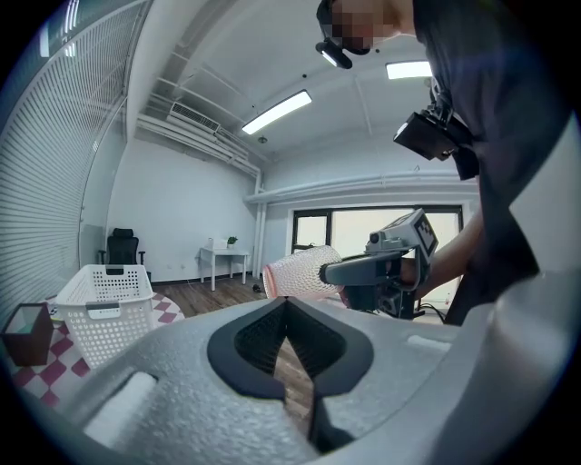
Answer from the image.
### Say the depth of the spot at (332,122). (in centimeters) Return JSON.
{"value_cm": 226.8}

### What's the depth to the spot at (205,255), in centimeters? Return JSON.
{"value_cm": 253.4}

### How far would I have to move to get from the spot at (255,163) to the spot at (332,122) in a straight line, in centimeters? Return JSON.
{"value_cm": 223.4}

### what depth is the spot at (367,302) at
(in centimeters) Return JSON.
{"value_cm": 16.8}

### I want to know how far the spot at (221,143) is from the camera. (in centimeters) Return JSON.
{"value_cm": 240.3}

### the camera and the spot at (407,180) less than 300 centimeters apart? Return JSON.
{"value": true}

